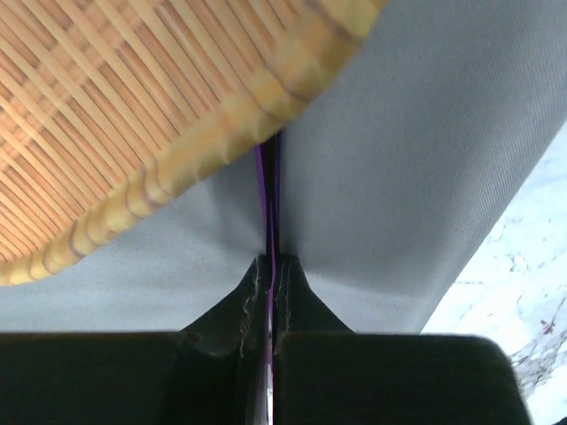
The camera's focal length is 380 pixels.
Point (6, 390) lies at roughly 3.2 cm from the camera.
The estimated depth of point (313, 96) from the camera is 7.6 cm.
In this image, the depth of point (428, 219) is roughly 12.7 cm.
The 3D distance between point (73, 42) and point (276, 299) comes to 7.5 cm.
